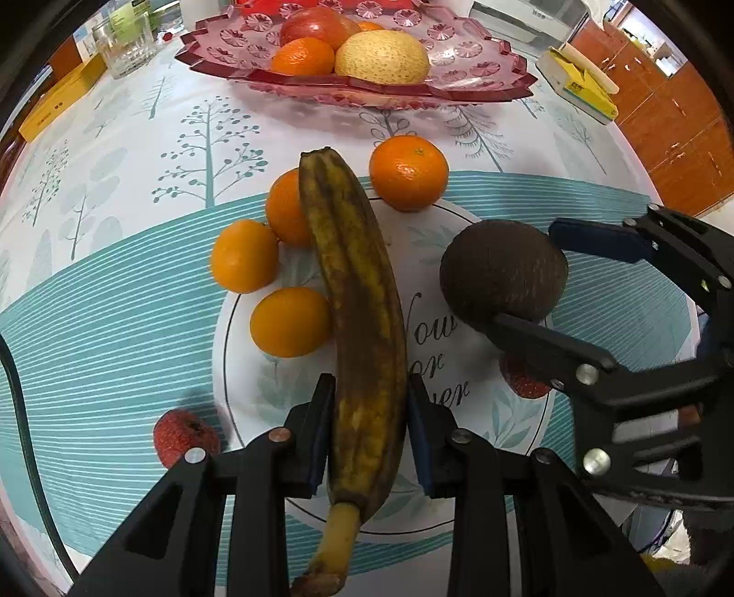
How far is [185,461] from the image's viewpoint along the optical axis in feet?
0.19

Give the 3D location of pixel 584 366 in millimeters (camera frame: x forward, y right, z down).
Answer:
(67, 68, 17)

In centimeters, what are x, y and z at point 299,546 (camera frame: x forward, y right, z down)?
(11.0, -3.6, 12.7)

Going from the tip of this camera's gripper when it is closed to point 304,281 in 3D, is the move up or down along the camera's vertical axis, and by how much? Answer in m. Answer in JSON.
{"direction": "up", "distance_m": 0.050}

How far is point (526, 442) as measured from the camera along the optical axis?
14.0cm

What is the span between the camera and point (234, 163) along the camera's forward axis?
0.15m

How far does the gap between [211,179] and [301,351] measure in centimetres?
12.7

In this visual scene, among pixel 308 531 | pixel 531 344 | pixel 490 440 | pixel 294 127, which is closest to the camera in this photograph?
pixel 531 344

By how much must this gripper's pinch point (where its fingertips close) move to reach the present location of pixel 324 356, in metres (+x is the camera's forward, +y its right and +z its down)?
(0.005, -0.020, -0.013)

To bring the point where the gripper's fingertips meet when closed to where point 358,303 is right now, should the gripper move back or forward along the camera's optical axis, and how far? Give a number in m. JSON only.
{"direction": "back", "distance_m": 0.028}

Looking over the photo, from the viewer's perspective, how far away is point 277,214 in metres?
0.12

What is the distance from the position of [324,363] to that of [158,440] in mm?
89

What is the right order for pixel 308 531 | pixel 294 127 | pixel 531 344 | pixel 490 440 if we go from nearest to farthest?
pixel 531 344
pixel 308 531
pixel 490 440
pixel 294 127

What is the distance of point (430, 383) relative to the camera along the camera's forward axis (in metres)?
0.14

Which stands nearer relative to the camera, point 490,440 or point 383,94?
point 383,94

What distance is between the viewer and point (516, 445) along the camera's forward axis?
13.9cm

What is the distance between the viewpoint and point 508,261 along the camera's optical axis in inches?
4.13

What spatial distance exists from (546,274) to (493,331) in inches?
1.41

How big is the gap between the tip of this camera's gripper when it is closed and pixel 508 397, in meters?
0.09

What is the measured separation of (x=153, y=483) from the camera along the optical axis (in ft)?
0.34

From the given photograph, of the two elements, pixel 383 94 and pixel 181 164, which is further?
pixel 181 164

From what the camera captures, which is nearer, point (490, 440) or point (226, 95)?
point (490, 440)

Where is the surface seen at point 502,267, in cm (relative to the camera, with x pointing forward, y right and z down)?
(10.5, 5.6, -1.8)

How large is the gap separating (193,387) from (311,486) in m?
0.09

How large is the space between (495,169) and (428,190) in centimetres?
9.3

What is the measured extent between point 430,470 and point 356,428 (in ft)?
0.10

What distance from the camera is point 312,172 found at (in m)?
0.10
